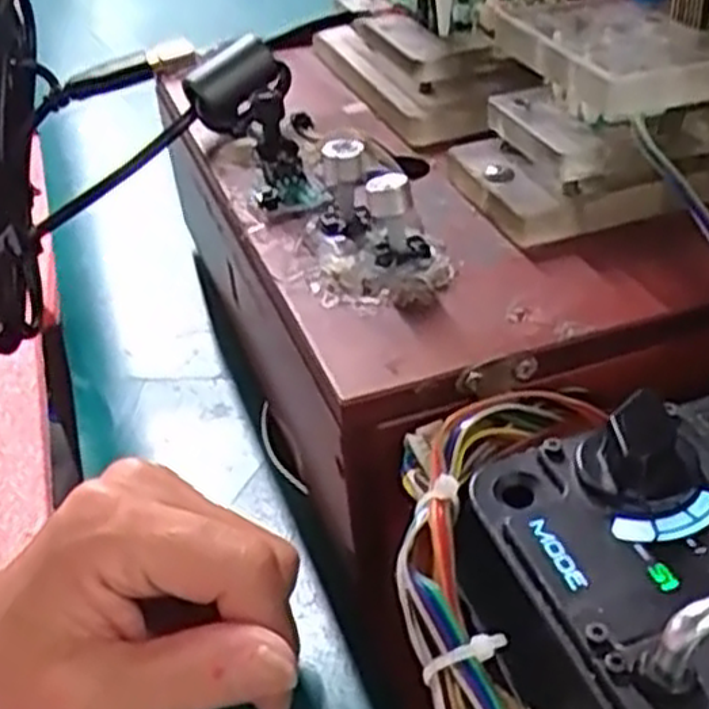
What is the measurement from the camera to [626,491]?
17.7 cm

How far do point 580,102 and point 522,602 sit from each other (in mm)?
136

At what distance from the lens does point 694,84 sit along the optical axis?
9.62 inches

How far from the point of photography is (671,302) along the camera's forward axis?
22.5cm

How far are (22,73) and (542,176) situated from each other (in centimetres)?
26.6

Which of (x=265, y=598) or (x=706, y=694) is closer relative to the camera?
(x=706, y=694)

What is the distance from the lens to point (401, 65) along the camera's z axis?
327 mm

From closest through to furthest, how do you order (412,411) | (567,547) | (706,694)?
(706,694) → (567,547) → (412,411)

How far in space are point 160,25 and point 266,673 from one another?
0.98 metres

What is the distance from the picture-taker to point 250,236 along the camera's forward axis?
27.4 centimetres

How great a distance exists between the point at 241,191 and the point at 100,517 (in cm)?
11.6

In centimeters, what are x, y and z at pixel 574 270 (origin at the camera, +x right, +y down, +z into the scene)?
(5.5, -2.1, 24.2)

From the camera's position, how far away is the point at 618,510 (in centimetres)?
17.6

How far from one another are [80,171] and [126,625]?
0.52 metres

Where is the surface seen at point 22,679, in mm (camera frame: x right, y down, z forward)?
(-75, 74, 222)

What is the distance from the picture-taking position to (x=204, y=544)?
0.22 m

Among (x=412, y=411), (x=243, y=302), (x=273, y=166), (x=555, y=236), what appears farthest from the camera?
(x=243, y=302)

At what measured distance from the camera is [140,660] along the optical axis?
0.21 m

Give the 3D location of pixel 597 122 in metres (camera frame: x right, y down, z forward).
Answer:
(0.062, -0.059, 0.251)

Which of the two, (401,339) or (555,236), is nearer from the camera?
(401,339)

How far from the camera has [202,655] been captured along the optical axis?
0.21m

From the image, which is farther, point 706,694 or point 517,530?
point 517,530

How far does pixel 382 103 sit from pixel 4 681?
8.41 inches
